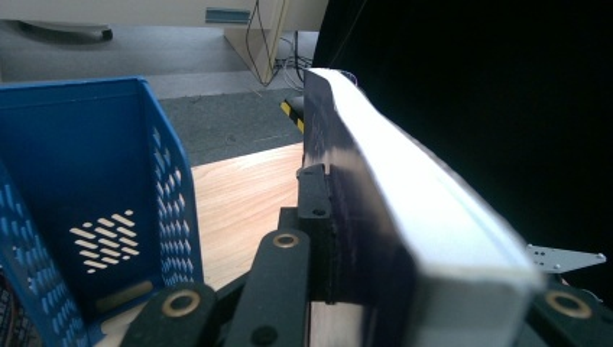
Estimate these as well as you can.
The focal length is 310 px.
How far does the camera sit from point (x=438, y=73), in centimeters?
Somewhere near 139.1 cm.
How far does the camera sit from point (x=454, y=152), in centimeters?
Somewhere near 136.4 cm.
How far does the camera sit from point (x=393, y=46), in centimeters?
Somewhere near 160.2 cm.
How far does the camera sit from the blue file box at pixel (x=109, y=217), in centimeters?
Somewhere near 27.5 cm.
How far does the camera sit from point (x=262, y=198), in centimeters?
Somewhere near 51.8 cm.
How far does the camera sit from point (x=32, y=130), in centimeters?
Somewhere near 18.8 cm.
